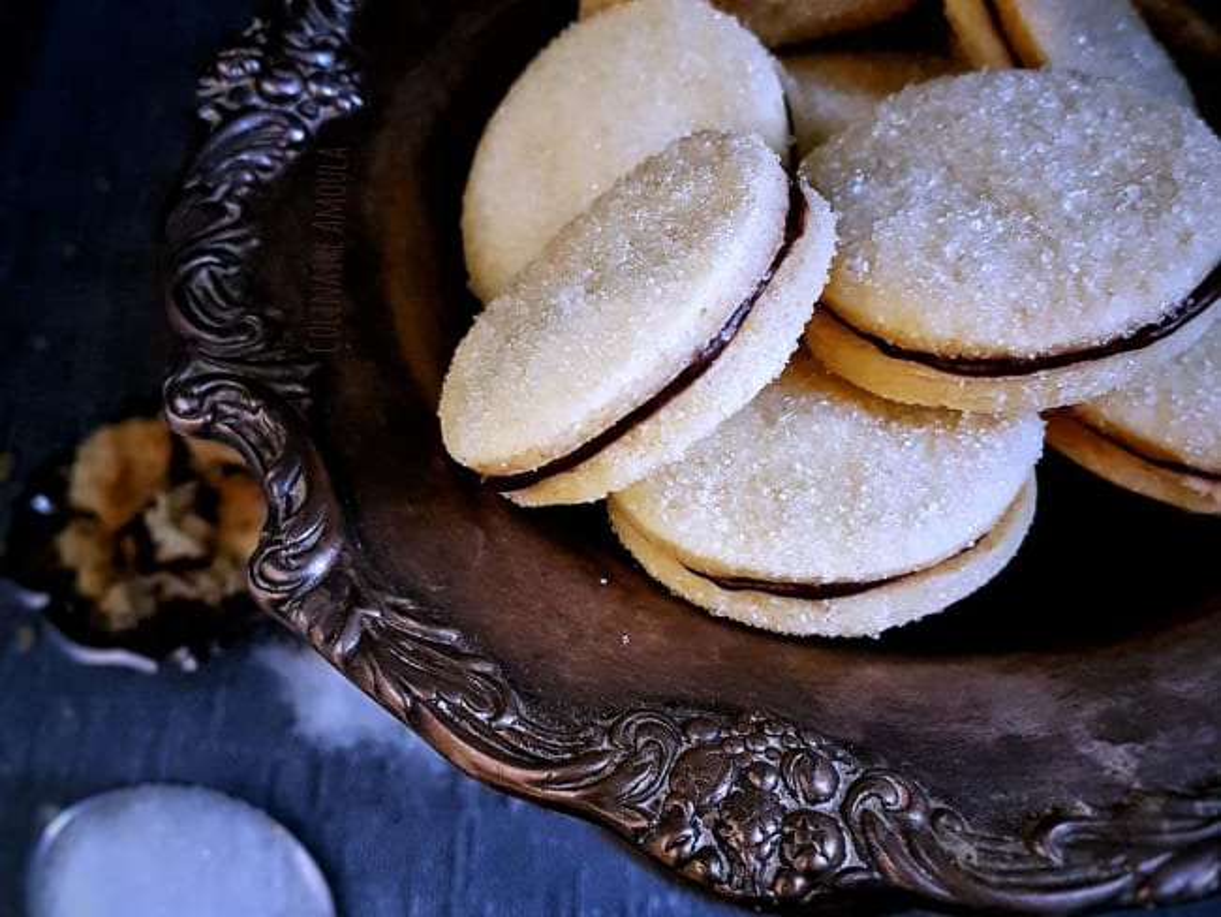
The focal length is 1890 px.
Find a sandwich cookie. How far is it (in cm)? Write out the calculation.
Position in the image: (836, 510)
Opposite edges: (618, 532), (1032, 487)
Apparent size = √((1032 − 618)² + (532 − 487)²) = 416 px
True size ≈ 5.3 cm
Distance from the camera = focal length × true size / apparent size = 1890 × 5.3 / 416 = 24.1 cm
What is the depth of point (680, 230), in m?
0.23
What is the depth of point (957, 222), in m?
0.24
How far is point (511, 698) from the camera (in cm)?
23.3
